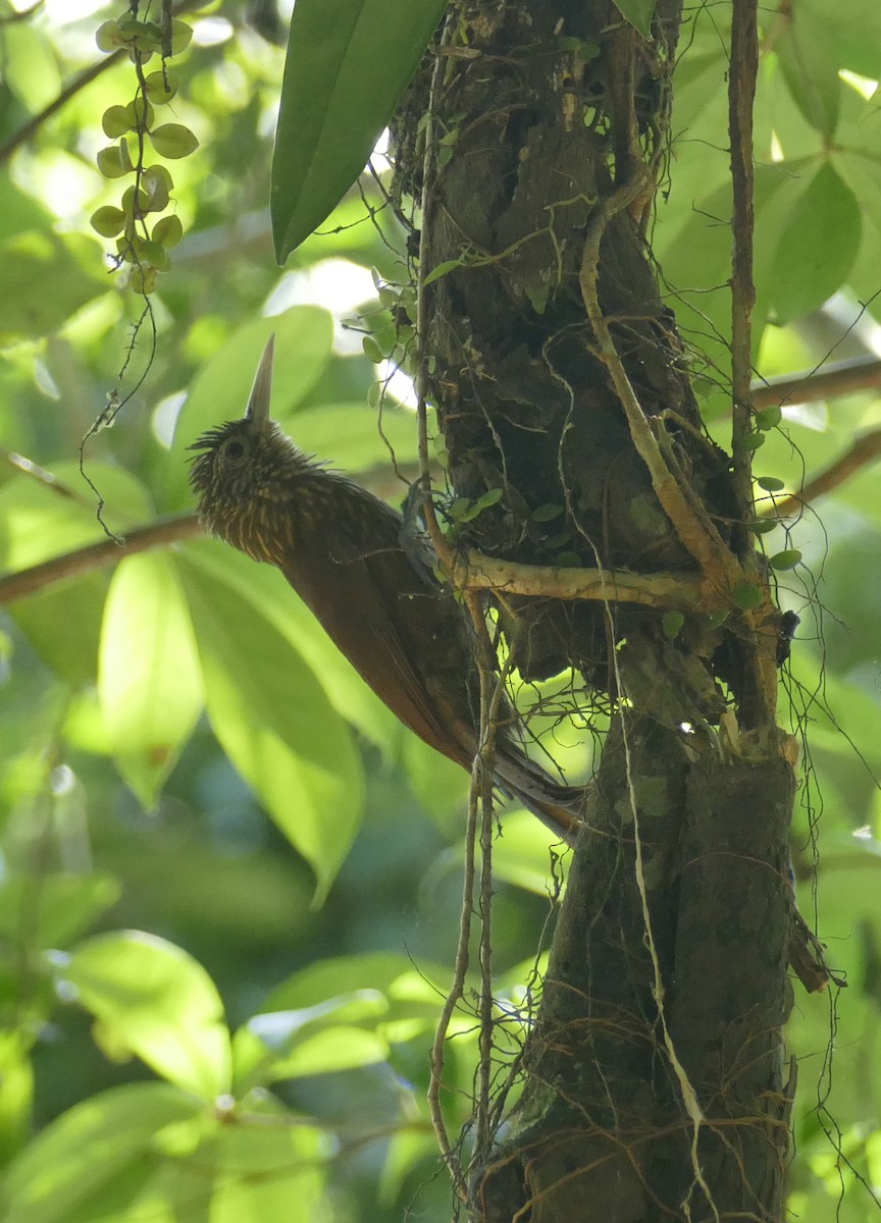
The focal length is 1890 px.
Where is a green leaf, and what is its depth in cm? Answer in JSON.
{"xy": [276, 723], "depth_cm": 82.1}
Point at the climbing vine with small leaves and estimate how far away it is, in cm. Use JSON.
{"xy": [139, 145], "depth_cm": 61.6}
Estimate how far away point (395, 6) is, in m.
0.521
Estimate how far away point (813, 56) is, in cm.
71.9
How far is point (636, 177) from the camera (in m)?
0.605
